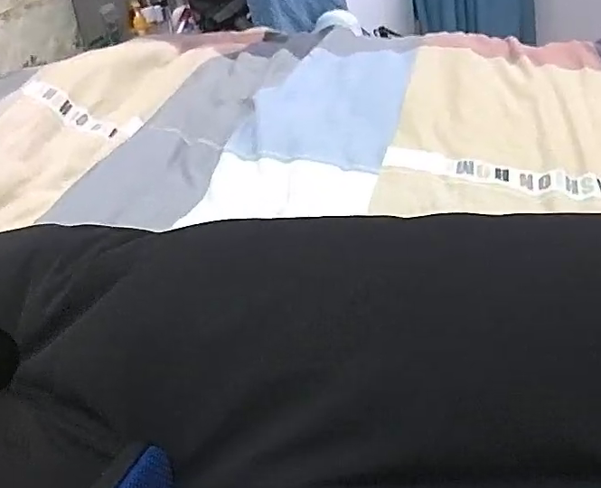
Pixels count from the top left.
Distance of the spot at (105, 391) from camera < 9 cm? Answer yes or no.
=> no
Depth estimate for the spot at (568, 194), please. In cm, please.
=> 37.6 cm
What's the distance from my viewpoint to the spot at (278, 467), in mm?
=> 105 mm
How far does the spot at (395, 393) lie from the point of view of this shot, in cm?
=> 10.6 cm
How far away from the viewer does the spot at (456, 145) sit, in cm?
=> 45.6 cm
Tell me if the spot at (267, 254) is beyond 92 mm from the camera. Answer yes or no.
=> yes
